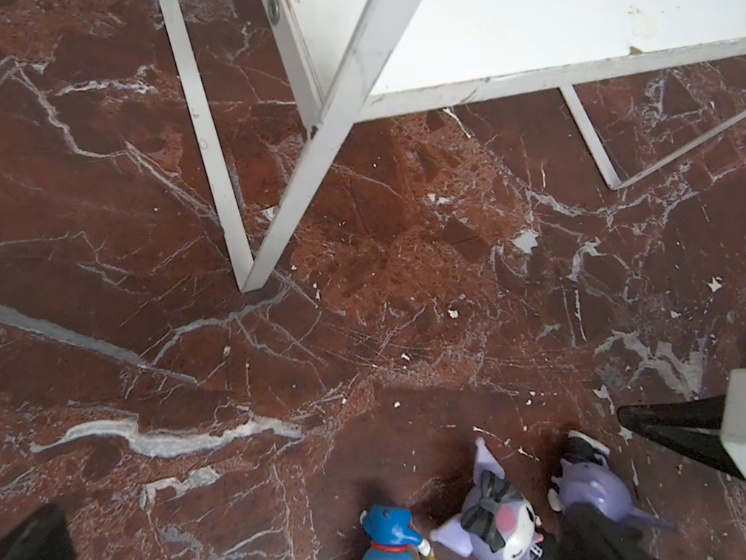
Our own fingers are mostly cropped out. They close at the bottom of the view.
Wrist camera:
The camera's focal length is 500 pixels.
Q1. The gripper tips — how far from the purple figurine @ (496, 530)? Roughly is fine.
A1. 0.18 metres

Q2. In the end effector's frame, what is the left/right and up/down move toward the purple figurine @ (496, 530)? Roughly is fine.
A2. 0.09 metres to the right, 0.13 metres down

